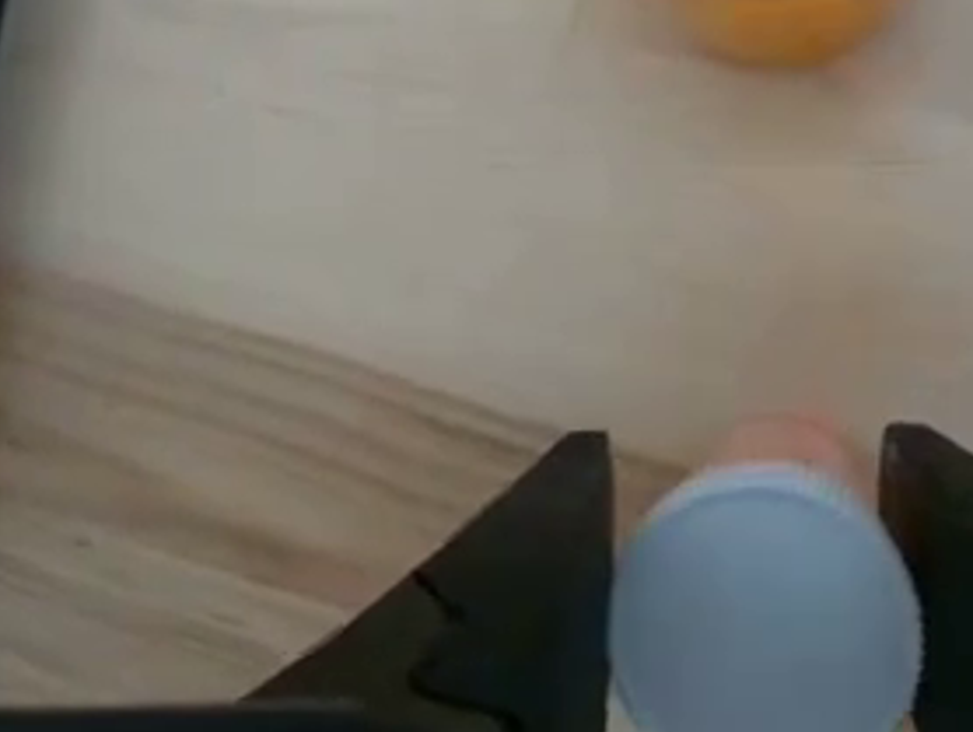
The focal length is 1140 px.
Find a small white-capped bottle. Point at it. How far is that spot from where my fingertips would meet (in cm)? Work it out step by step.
Where the fingertips would meet: at (738, 485), depth ≈ 11.0 cm
Small white-capped bottle: at (764, 628), depth ≈ 8.7 cm
Forward = object depth - fingertip depth = 8.7 - 11.0 = -2.3 cm
Right of the fingertips ≈ 0.0 cm
Down from the fingertips ≈ 0.7 cm
Straight-line distance = √(forward² + right² + down²) = √((-2.3)² + 0.0² + 0.7²) = 2.4 cm
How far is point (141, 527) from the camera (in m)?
0.176
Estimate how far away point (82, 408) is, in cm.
17.8
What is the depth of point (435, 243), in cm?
16.7
